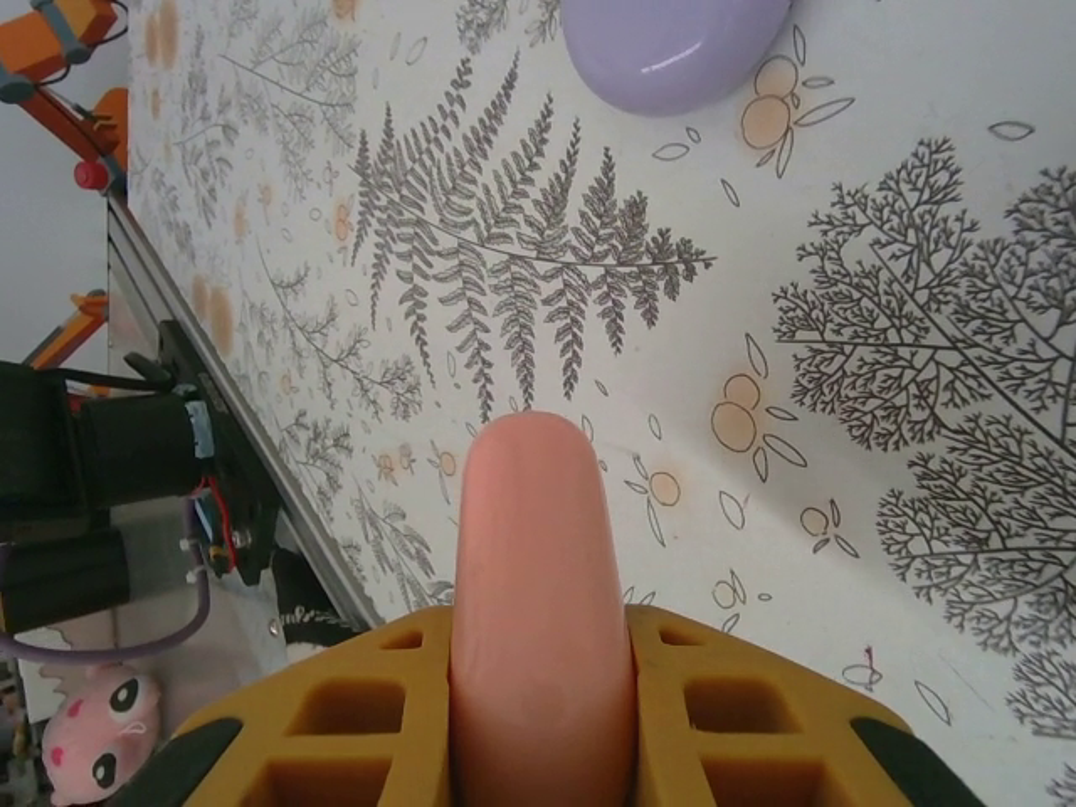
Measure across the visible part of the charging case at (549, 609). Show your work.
Physical size ≈ 2.1 cm
Edge pixels: (453, 609), (624, 609)
Size in the image = 624 - 453 = 171 px
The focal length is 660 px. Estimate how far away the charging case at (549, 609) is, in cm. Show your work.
Distance = focal length · physical size / size in the image = 660 · 2.1 / 171 = 8.1 cm
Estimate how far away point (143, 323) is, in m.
0.528
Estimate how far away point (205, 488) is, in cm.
39.2
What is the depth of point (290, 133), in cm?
28.5
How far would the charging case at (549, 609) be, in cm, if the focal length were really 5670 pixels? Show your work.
Distance = focal length · physical size / size in the image = 5670 · 2.1 / 171 = 69.6 cm
